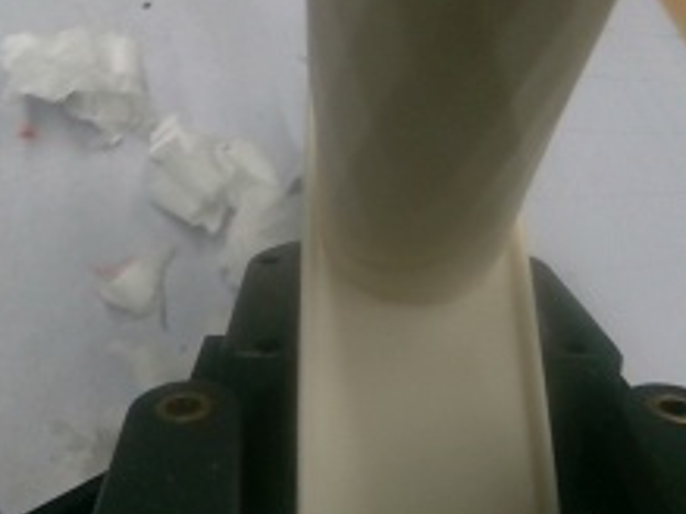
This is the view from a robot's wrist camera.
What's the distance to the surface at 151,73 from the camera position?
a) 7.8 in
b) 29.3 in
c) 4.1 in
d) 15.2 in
a)
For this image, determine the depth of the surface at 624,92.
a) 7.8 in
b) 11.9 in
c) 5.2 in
b)
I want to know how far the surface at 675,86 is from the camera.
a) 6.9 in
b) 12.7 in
b)
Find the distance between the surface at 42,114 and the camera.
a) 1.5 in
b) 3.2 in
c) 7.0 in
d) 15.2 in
c)
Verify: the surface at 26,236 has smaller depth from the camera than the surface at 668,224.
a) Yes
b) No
a)
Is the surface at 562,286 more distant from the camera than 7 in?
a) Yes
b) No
b)
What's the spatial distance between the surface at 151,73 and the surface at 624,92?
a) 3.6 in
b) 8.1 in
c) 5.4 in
b)
